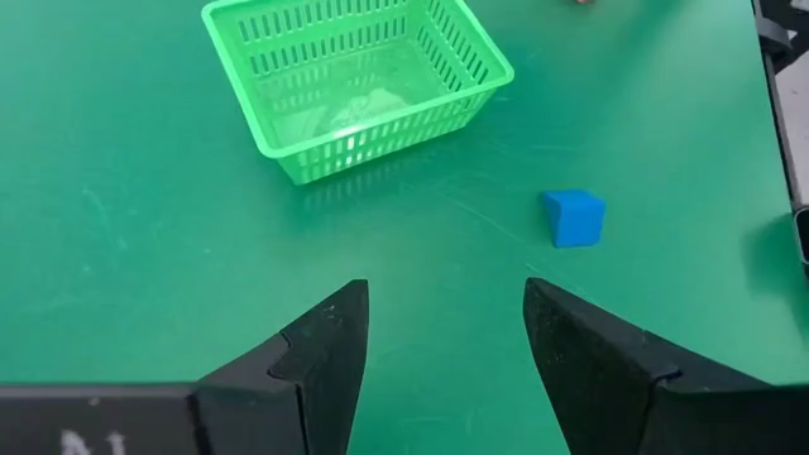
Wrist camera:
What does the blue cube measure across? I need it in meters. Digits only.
0.033
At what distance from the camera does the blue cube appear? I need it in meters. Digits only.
0.251
